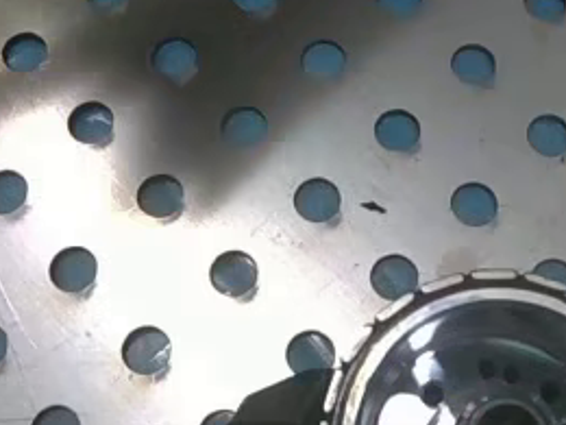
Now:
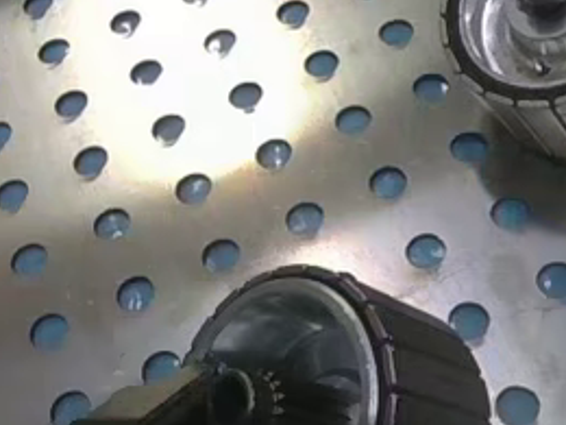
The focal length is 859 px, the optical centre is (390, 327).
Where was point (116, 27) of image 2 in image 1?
out of view
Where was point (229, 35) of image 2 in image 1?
out of view
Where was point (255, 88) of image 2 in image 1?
out of view
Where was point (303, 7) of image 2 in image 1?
out of view
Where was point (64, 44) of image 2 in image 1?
out of view
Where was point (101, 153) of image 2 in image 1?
out of view
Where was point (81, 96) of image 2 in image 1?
out of view
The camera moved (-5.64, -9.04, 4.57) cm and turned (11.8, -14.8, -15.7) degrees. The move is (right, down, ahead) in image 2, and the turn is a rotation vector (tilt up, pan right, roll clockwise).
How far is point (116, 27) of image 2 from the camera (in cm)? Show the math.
In image 1: out of view, so can't triangulate
Estimated depth ≈ 15.9 cm
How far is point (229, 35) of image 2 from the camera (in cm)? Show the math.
In image 1: out of view, so can't triangulate
Estimated depth ≈ 15.3 cm
